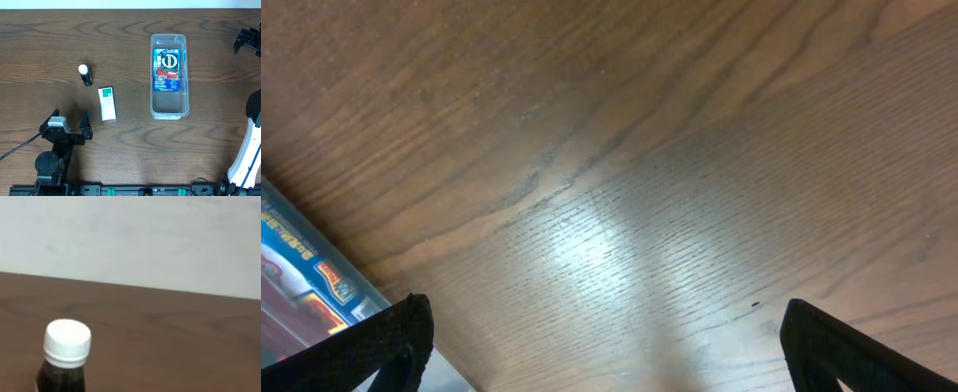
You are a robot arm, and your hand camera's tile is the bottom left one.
Q1. delta depth the spot at (71, 275) vs the spot at (24, 322)? Give it in cm.
A1. 13.7

Q2. delta depth the spot at (48, 208) vs the spot at (187, 364)? Give it in cm.
A2. 10.6

Q3. the camera and the spot at (50, 231) more than 90 centimetres apart? Reply YES or NO.
A3. NO

Q4. How far is the spot at (24, 322) from the spot at (257, 209)? Give it in cm.
A4. 36.8

Q5. Between the spot at (71, 275) and the spot at (167, 261), how far is it? Give it in cm.
A5. 14.4

Q6. Report the depth value at the spot at (167, 261). Give it in cm.
A6. 63.8

Q7. Give me the depth of the spot at (257, 209). Give it in cm.
A7. 62.6

